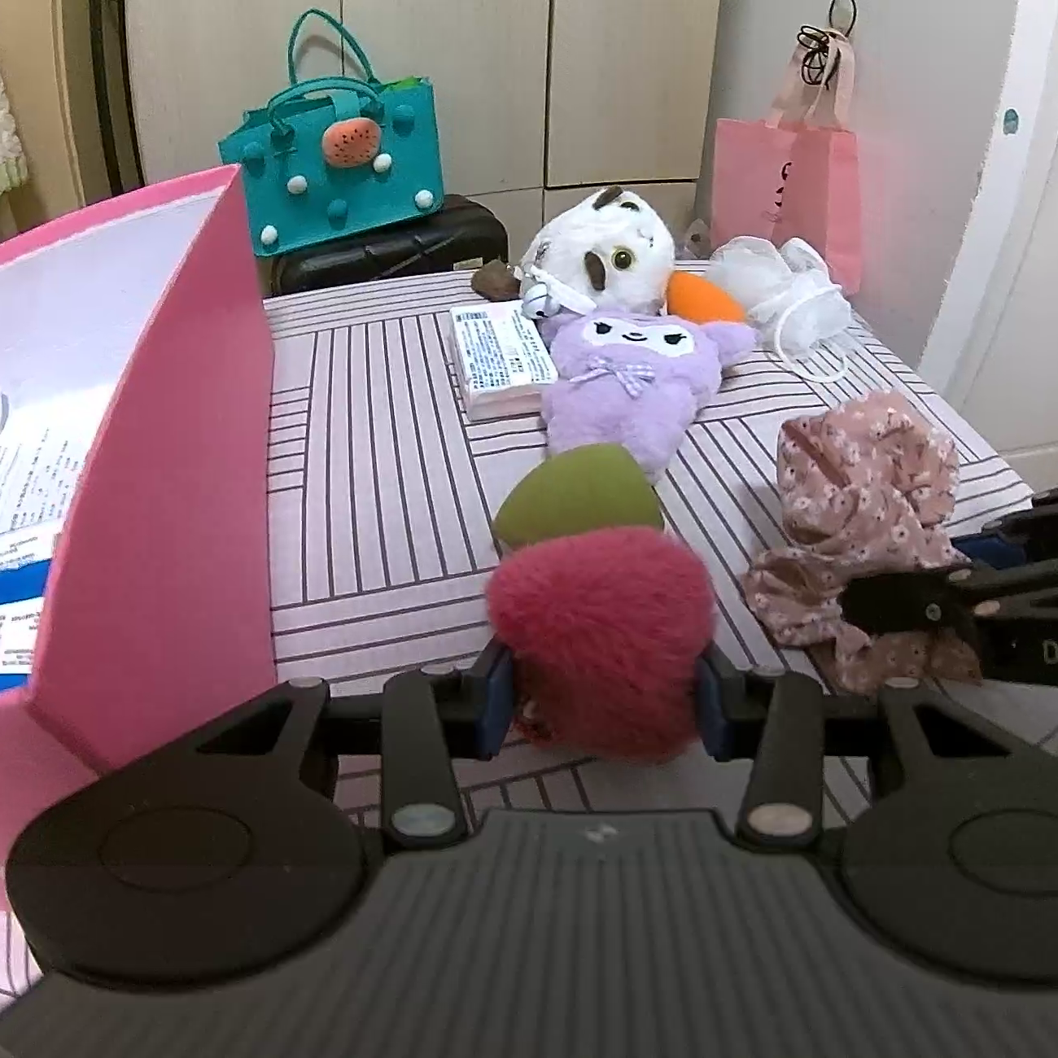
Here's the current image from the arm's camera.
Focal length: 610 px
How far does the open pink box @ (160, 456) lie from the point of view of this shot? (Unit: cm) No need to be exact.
It's about 10 cm away.

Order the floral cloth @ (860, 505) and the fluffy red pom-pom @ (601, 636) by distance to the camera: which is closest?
The fluffy red pom-pom is nearer.

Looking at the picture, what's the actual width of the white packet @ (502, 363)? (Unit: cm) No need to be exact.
Best guess: 4 cm.

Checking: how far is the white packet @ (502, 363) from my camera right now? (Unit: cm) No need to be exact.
Estimated at 26 cm.

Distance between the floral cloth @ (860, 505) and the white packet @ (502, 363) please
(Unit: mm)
That's roughly 159 mm.

